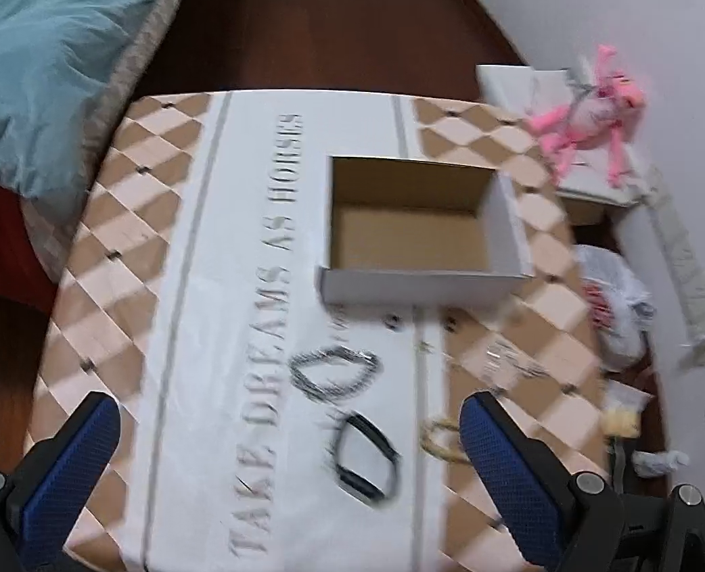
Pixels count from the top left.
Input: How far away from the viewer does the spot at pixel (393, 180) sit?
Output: Somewhere near 404 millimeters.
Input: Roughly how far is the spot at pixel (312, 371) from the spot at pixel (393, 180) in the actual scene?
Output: Around 200 millimeters, point to point.
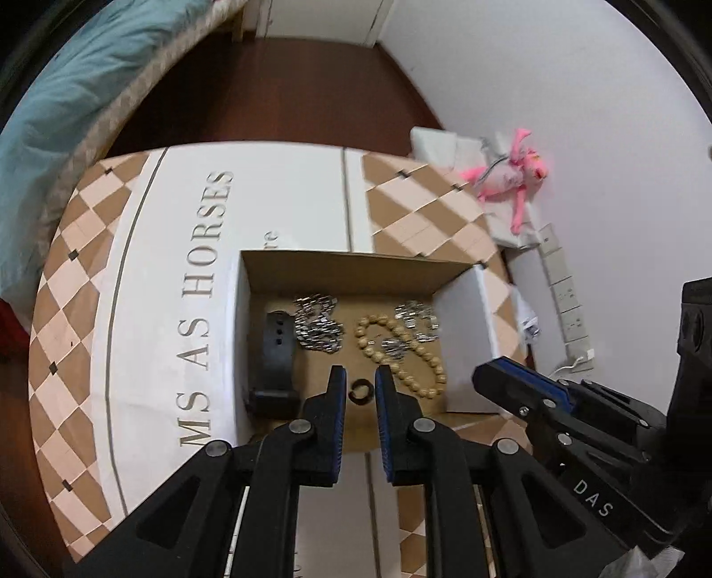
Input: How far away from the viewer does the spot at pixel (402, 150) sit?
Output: Somewhere near 1031 millimeters.
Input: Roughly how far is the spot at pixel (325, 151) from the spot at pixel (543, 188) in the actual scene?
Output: Around 721 millimeters, point to point.
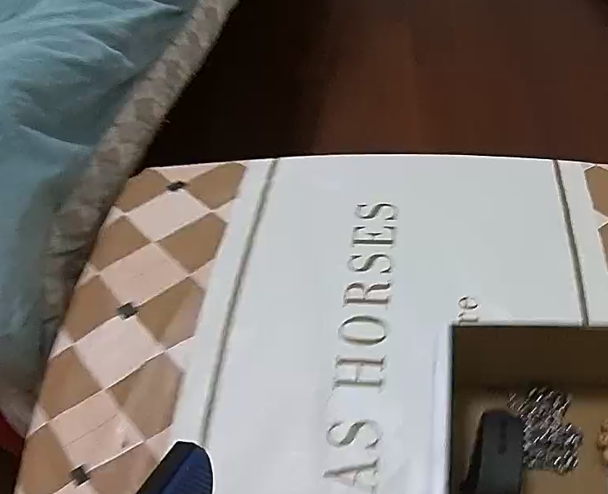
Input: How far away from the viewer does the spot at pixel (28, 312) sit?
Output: Somewhere near 346 millimeters.
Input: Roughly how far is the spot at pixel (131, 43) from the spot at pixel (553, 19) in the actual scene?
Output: Around 1451 millimeters, point to point.
